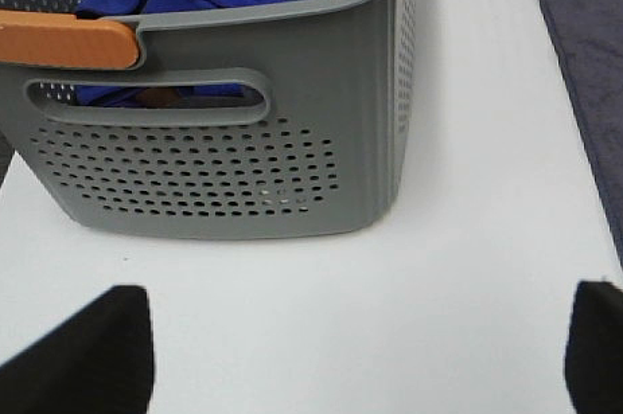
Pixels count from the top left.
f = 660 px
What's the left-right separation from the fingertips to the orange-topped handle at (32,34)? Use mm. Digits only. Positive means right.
-139
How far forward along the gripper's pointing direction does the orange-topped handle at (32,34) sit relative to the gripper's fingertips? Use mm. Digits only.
191
